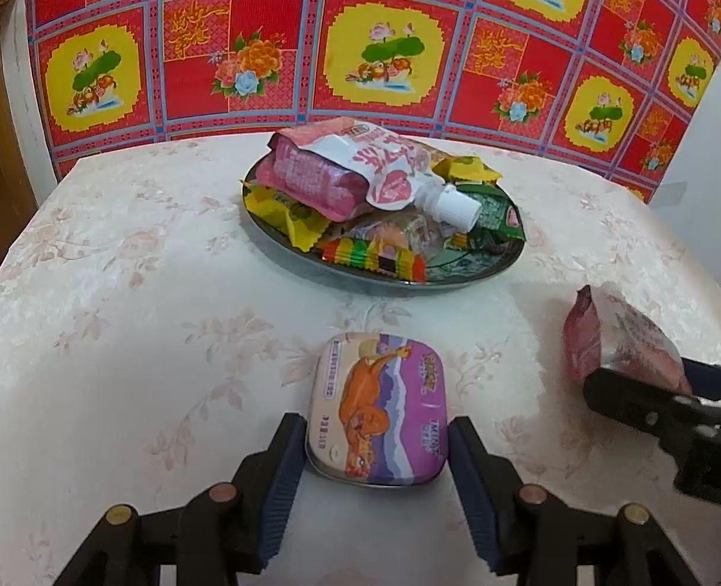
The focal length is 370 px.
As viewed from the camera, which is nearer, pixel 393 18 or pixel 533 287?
pixel 533 287

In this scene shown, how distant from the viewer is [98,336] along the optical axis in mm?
139

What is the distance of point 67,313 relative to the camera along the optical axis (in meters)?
0.144

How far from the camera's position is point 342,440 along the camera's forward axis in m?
0.107

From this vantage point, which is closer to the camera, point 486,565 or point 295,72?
point 486,565

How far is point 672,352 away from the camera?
5.46 inches

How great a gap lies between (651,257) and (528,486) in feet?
1.004

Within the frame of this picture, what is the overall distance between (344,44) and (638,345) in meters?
0.334

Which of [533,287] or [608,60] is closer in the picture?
[533,287]

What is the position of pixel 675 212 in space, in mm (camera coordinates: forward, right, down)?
(505, 620, -182)

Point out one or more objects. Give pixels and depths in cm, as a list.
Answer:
- round table (123, 311): 15.0 cm
- pink spouted pouch (354, 169): 13.8 cm
- dark plate (271, 234): 16.9 cm
- purple mint tin (377, 409): 11.7 cm

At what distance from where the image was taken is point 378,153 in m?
0.148

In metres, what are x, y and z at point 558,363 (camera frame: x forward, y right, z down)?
(0.162, 0.101, 0.034)

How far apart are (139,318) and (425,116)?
1.097 ft

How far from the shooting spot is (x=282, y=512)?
0.082 metres

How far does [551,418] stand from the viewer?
0.139m

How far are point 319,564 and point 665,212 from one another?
76.7cm

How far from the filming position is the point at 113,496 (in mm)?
93
